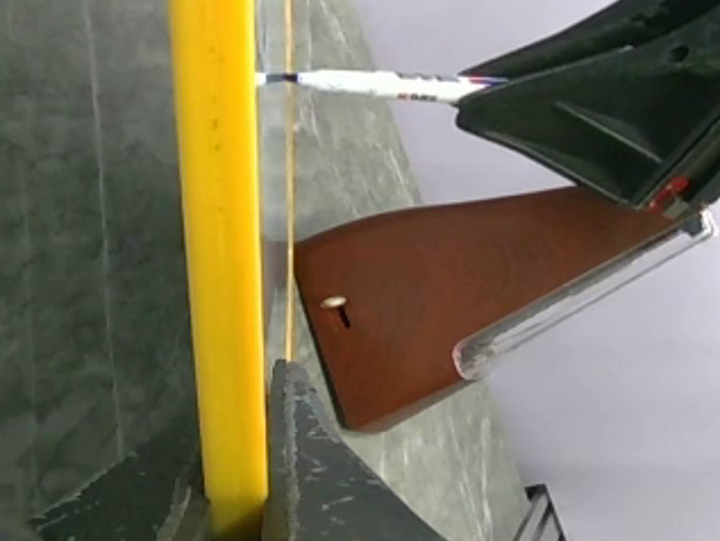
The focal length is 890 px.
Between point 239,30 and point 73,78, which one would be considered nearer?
point 239,30

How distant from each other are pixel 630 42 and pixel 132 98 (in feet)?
0.677

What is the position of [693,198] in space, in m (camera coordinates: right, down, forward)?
(0.127, -0.027, 0.350)

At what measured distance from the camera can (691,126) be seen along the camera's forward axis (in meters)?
0.335

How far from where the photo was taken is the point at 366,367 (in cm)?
45.7

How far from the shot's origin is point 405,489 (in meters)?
0.520

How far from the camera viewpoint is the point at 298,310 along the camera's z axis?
46.5 centimetres

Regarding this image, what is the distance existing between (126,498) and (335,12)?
648mm

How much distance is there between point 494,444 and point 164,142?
1.338 ft

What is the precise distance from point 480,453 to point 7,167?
0.453 meters

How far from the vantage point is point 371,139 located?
673 millimetres

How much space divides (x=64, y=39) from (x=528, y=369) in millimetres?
525

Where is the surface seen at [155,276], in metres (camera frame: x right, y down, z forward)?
(-0.084, 0.002, 0.359)

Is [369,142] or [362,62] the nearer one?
[369,142]

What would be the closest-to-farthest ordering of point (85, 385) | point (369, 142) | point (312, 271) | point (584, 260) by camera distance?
point (85, 385) → point (584, 260) → point (312, 271) → point (369, 142)

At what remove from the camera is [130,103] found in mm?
382

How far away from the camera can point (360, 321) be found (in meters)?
0.459

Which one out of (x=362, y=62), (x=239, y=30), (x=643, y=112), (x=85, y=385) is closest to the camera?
(x=239, y=30)

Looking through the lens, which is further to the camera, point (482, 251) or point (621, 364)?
point (621, 364)

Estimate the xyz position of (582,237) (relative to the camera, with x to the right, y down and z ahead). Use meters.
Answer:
(0.105, -0.016, 0.431)

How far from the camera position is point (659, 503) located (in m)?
0.747

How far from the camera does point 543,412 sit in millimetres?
771

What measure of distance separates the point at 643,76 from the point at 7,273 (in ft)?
0.759
